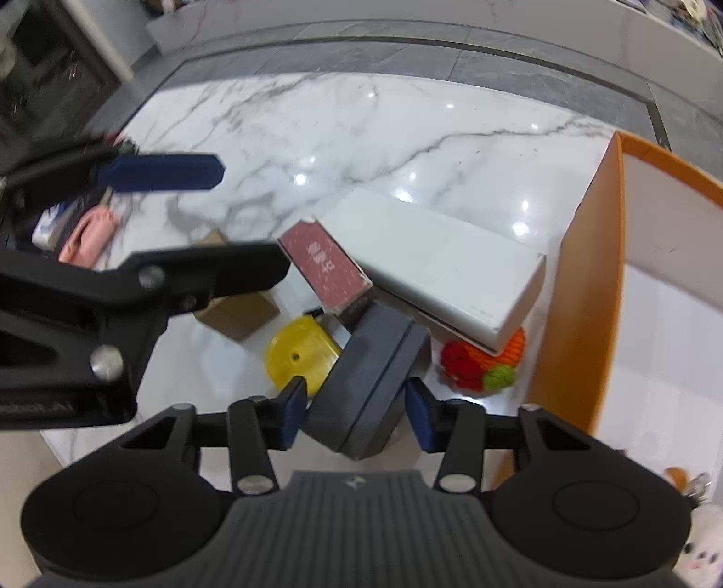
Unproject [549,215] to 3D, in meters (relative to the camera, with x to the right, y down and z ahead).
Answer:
(0.152, -0.064, 0.243)

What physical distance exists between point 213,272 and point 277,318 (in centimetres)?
16.1

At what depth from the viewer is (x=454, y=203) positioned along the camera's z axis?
26.3 cm

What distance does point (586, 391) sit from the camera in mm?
108

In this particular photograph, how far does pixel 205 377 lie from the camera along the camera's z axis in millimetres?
246

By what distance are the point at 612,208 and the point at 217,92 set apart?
51.5 cm

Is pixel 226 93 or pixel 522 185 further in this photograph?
pixel 226 93

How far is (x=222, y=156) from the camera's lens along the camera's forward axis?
13.63 inches

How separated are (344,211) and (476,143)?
153 millimetres

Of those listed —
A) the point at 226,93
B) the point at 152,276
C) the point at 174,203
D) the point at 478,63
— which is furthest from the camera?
the point at 478,63

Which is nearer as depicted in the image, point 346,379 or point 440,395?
point 346,379

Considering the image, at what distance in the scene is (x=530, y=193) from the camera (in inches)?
10.00

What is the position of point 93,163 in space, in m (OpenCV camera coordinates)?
(-0.105, -0.052, 0.096)

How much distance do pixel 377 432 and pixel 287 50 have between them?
62.84 inches

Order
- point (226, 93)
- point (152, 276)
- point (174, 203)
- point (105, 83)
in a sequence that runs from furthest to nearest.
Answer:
1. point (105, 83)
2. point (226, 93)
3. point (174, 203)
4. point (152, 276)

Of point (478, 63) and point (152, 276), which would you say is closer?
point (152, 276)

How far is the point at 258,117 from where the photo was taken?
361 millimetres

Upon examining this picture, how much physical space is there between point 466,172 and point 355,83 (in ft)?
0.629

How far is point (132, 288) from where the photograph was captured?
0.227 ft

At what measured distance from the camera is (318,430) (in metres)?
0.128

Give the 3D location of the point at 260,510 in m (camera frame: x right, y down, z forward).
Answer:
(-0.017, 0.036, 0.047)

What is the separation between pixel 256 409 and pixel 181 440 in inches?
1.07

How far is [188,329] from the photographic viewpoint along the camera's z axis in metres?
0.266
